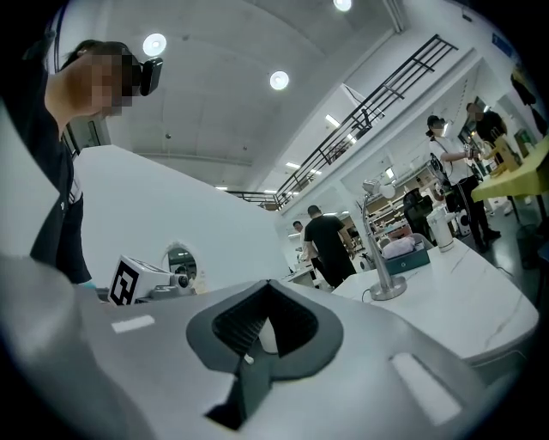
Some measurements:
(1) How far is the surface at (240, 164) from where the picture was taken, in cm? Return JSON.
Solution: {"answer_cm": 623.1}
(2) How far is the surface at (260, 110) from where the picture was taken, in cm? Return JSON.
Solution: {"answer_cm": 405.4}
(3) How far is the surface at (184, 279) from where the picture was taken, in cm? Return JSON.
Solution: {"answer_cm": 15.9}
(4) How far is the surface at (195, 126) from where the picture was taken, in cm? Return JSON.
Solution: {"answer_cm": 386.9}
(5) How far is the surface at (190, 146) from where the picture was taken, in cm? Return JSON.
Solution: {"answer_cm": 448.2}
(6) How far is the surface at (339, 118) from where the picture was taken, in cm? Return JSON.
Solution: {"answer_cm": 443.4}
